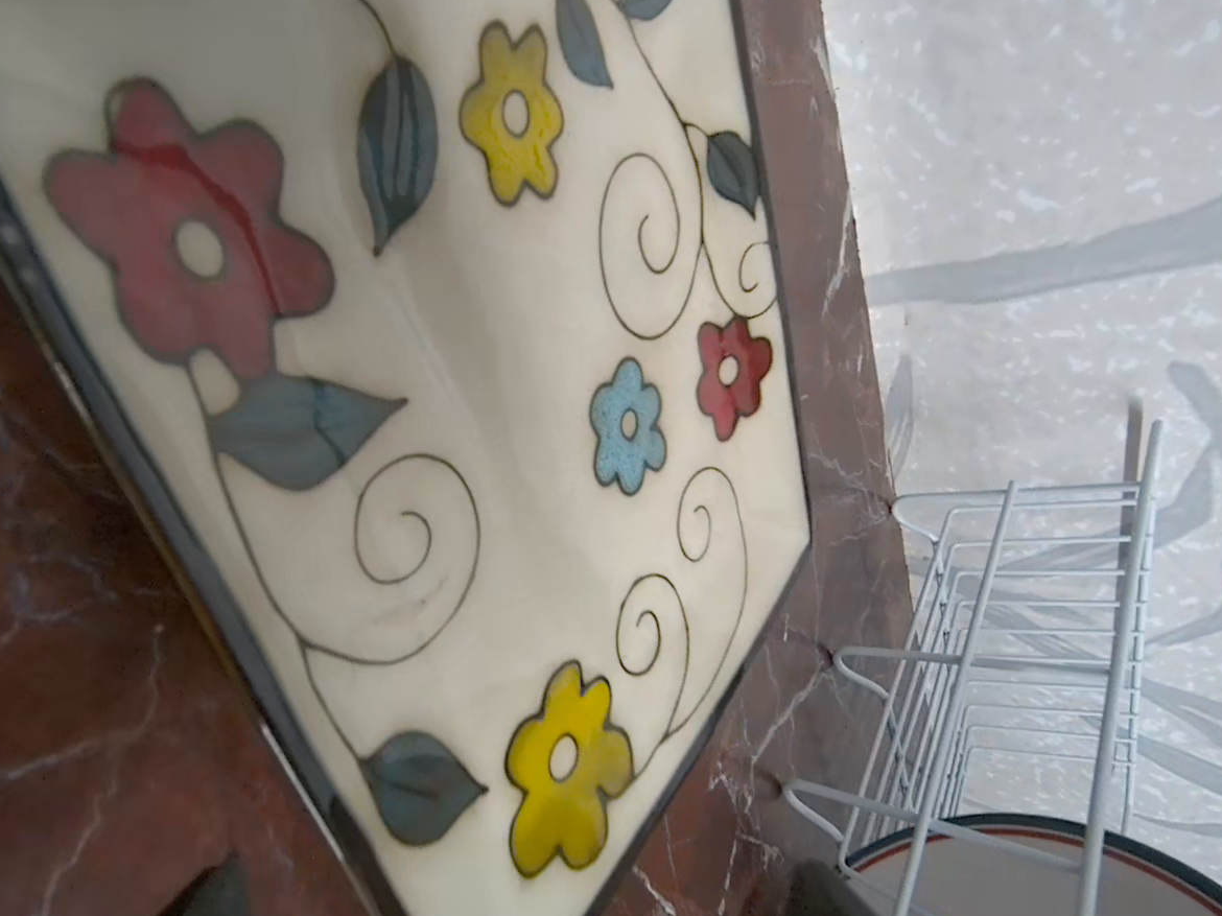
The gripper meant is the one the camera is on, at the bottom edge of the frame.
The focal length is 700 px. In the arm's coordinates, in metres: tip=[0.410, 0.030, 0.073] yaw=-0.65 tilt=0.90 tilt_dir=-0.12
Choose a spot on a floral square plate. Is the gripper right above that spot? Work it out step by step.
Floral square plate: at (354, 171)
Spot straight below the gripper: (331, 807)
Offset right in the image ≈ 0.011 m
Offset up in the image ≈ 0.104 m
Image right, in the arm's axes = (cos(yaw), sin(yaw)) = (cos(-0.65), sin(-0.65)) = (0.796, -0.605)
Image up, in the arm's axes = (-sin(yaw), cos(yaw)) = (0.605, 0.796)
Move = offset right * image right + offset up * image up = 0.011 * (0.796, -0.605) + 0.104 * (0.605, 0.796) = (0.072, 0.076) m
Goal = tip + move = (0.410, 0.030) + (0.072, 0.076) = (0.482, 0.106) m
Distance to move = sqrt(0.072^2 + 0.076^2) = 0.105 m
Lined up (within 0.02 m)? 0.105 >= 0.02, so no
